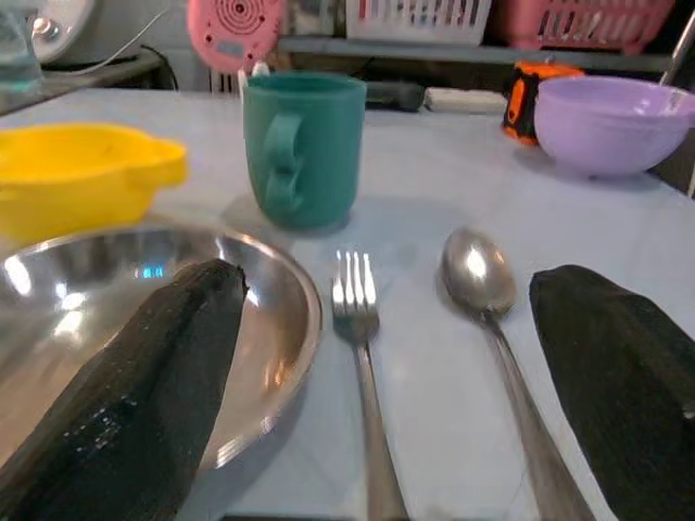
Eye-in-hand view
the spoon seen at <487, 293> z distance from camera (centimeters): 22.9
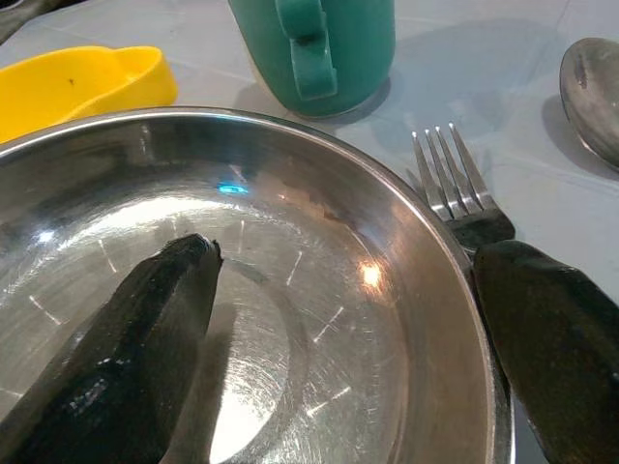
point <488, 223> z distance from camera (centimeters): 13.6
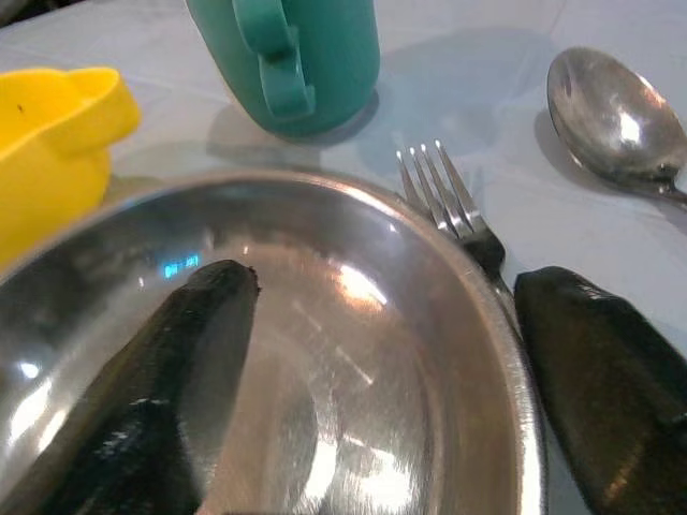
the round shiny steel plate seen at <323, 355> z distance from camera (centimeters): 13.2
